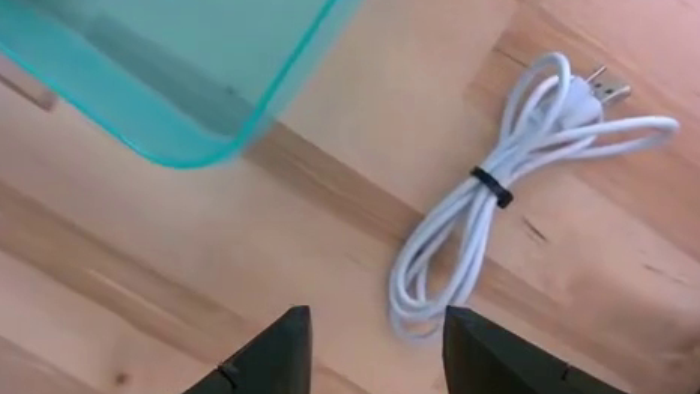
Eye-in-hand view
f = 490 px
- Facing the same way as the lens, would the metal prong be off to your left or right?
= right
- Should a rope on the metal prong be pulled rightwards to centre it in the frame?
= no
